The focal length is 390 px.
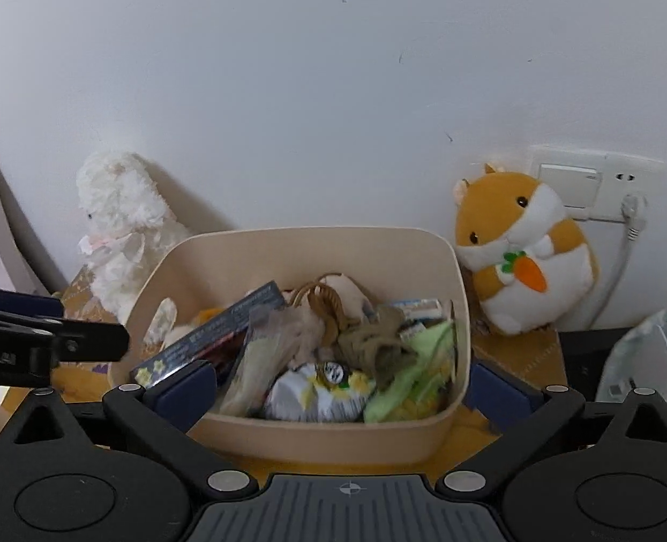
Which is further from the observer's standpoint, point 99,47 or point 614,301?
point 614,301

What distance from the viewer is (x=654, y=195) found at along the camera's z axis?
350 millimetres

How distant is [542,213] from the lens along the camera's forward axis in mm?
332

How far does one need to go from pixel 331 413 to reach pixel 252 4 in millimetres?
357

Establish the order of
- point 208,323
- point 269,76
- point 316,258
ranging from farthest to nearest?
point 316,258, point 269,76, point 208,323

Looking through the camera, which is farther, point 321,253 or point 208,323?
point 321,253

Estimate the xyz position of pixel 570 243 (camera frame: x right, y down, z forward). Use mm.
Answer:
(225, -26, 333)

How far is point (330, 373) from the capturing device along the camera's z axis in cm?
29.9

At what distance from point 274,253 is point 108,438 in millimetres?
341

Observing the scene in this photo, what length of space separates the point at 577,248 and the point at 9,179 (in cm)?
80.5

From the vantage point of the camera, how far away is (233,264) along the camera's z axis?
1.406 ft

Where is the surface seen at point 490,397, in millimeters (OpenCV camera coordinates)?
(45, 37, 106)

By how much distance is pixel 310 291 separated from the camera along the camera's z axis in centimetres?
31.7

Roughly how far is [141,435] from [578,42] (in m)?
0.409

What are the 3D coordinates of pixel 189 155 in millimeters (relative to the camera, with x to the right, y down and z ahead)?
(-167, -134, 432)

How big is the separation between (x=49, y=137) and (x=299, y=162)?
36.7 cm

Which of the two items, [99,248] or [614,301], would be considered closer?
[99,248]

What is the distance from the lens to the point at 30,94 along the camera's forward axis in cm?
38.6

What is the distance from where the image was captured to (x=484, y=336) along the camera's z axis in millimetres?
409

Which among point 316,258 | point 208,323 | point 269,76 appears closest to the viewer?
point 208,323

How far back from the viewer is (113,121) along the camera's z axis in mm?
410

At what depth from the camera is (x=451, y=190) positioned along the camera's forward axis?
411 millimetres

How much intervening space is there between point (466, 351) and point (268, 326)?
0.497ft
